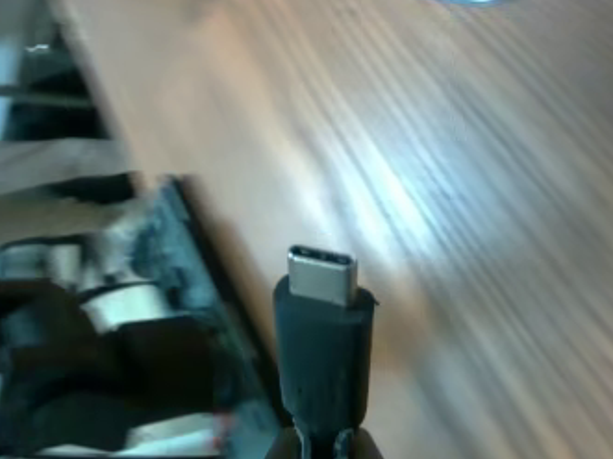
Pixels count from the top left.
(1) Find the distance between point [291, 454] and the camera.
Options: 4.8 centimeters | 8.0 centimeters | 13.4 centimeters
Solution: 8.0 centimeters
(2) how far point [325, 206] from point [504, 389]
Options: 14.1 centimeters | 25.9 centimeters
Solution: 14.1 centimeters
(3) Give the 3D distance separating point [350, 139] and point [291, 454].
Options: 25.9 centimeters | 18.3 centimeters
Solution: 25.9 centimeters
